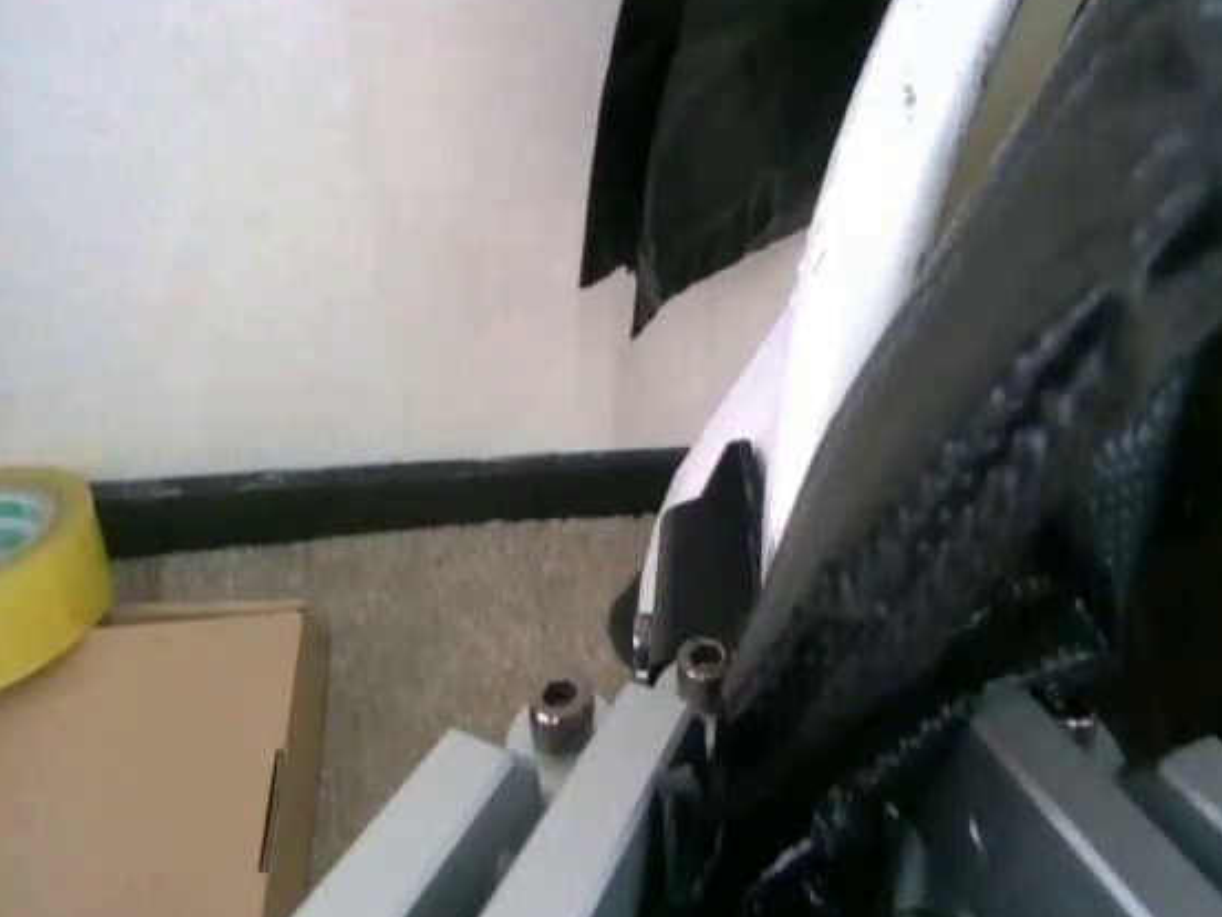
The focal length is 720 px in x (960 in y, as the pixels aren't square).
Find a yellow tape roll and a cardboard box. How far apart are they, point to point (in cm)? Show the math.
Yellow tape roll: pixel (52, 565), depth ≈ 36.8 cm
Cardboard box: pixel (160, 754), depth ≈ 36.0 cm
Difference across the image ≈ 9.5 cm
Depth difference = 36.8 − 36.0 = 0.8 cm
Total distance = √(difference across the image² + depth difference²) = √(9.5² + 0.8²) = 9.5 cm
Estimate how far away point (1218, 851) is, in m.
0.07
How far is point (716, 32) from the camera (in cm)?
27.4
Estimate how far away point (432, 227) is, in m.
0.39
